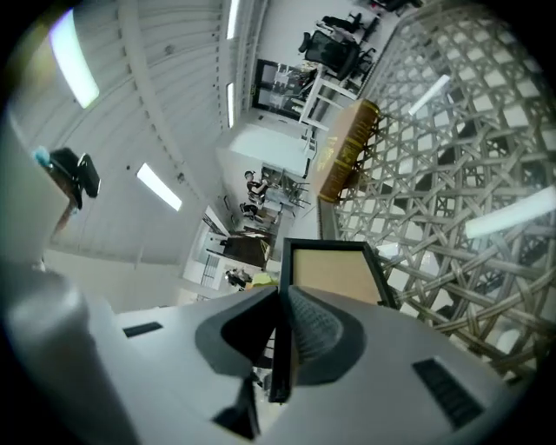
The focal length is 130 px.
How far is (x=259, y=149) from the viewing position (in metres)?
3.443

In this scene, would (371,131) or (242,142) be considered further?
(242,142)

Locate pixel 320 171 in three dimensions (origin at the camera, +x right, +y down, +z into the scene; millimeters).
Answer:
(88, -118, 295)

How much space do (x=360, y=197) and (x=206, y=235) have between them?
8667mm

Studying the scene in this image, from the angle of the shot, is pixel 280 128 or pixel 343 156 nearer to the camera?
pixel 343 156

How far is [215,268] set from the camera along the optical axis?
7.936 m

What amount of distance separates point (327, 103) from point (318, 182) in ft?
15.962

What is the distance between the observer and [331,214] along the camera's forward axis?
30.3 centimetres

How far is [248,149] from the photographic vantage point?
11.059ft

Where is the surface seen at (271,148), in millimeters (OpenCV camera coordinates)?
(-337, -2146, 3543)

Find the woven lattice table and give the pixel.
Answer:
(451, 174)

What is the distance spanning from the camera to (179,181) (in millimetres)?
1968

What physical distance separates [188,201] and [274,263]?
279.6 cm

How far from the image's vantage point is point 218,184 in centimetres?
444.6

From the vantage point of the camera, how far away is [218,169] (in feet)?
13.197

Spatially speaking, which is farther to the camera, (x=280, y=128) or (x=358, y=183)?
(x=280, y=128)

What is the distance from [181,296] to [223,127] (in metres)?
5.373

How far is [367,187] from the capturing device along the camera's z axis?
0.656 feet
